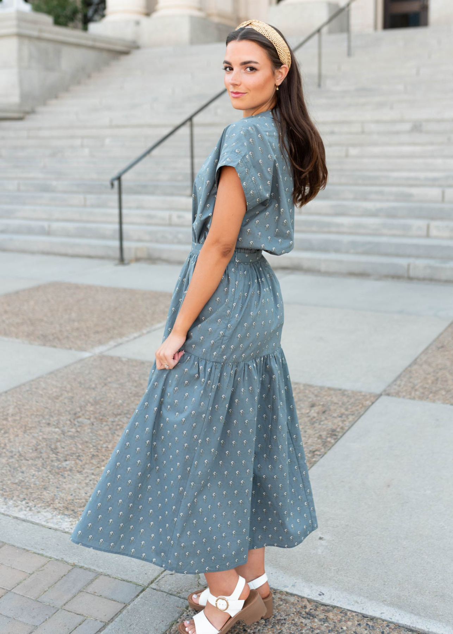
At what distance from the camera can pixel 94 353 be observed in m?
5.27

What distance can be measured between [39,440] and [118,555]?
125 centimetres

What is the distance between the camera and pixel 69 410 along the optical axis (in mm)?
4191

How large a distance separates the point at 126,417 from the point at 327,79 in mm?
10474

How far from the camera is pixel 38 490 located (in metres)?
3.23

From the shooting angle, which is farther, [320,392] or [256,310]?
[320,392]

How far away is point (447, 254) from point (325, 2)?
10803 millimetres

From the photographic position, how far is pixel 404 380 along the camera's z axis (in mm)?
4621

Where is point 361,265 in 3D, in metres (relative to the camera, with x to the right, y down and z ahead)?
(1.45, -0.56, 7.76)

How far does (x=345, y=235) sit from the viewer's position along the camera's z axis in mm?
8539

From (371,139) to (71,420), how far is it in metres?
7.80

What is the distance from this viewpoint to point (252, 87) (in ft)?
6.64

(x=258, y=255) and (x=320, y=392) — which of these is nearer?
(x=258, y=255)

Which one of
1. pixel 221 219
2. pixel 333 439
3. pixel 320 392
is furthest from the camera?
pixel 320 392

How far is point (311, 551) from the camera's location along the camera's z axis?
109 inches

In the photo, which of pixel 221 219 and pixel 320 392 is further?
pixel 320 392

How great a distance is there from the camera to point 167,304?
261 inches

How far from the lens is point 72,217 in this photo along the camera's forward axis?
10320 millimetres

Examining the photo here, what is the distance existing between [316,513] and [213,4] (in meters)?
18.5

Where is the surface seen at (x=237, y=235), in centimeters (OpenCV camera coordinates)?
(3, -23, 202)

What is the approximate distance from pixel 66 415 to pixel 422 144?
7.61 m

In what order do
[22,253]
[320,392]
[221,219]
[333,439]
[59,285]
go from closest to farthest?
[221,219] < [333,439] < [320,392] < [59,285] < [22,253]

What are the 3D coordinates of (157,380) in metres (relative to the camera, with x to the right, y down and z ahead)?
(-0.20, 0.19, 2.14)
